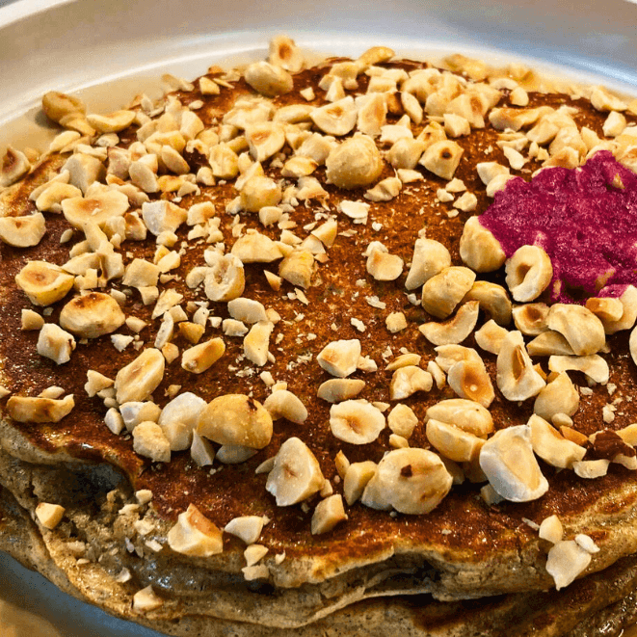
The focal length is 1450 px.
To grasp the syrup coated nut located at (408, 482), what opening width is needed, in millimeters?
12

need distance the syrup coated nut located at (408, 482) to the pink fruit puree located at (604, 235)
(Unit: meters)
0.079

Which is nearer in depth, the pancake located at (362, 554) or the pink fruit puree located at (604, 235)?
pancake

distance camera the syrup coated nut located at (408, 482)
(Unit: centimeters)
25.6

